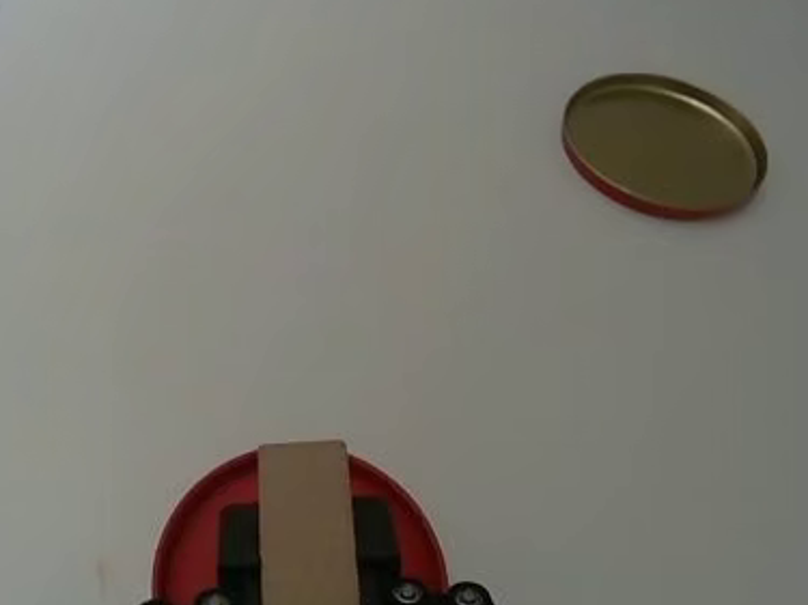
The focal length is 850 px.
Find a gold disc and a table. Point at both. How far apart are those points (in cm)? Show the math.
Gold disc: at (666, 147), depth ≈ 29.2 cm
Table: at (244, 203), depth ≈ 27.0 cm
Offset across the image ≈ 14.7 cm
Depth offset = 29.2 - 27.0 = 2.2 cm
Distance = √(offset across the image² + depth offset²) = √(14.7² + 2.2²) = 14.9 cm
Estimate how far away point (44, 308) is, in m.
0.25
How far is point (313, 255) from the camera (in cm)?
26.2
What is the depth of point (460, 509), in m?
0.23
